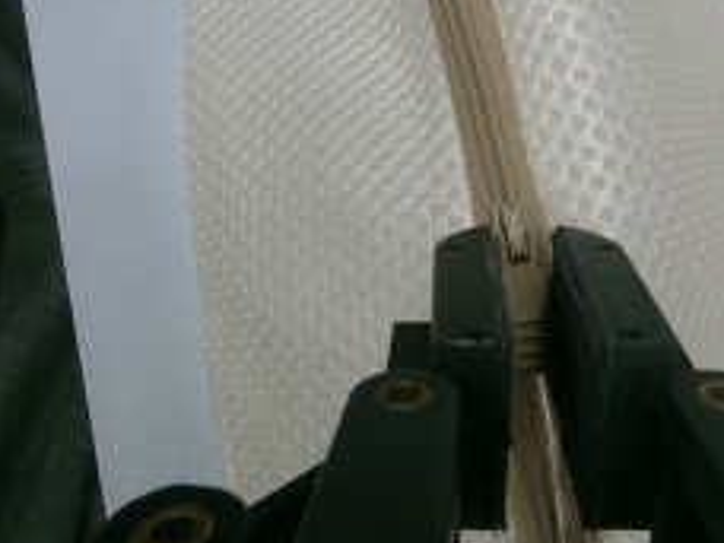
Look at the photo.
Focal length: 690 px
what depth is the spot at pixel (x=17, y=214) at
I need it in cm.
28.2 cm
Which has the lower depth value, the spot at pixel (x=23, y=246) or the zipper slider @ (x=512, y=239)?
the zipper slider @ (x=512, y=239)
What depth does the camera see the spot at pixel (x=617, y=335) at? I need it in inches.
2.8 in
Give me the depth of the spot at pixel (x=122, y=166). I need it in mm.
169 mm
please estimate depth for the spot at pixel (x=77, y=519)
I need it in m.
0.235 m
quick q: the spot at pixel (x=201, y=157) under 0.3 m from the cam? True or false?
true
